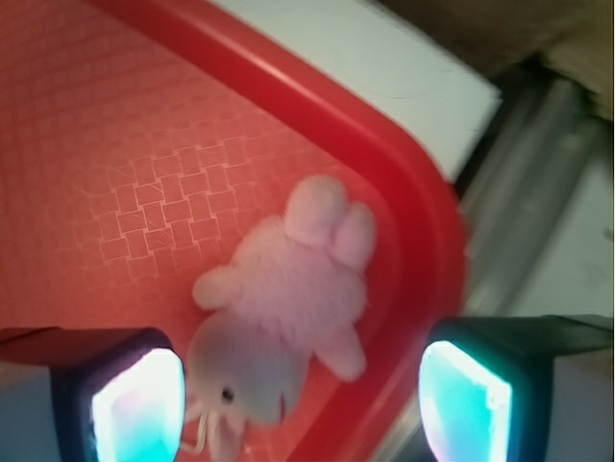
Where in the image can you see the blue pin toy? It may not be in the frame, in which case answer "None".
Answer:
None
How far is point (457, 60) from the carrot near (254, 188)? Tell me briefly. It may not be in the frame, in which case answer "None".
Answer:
None
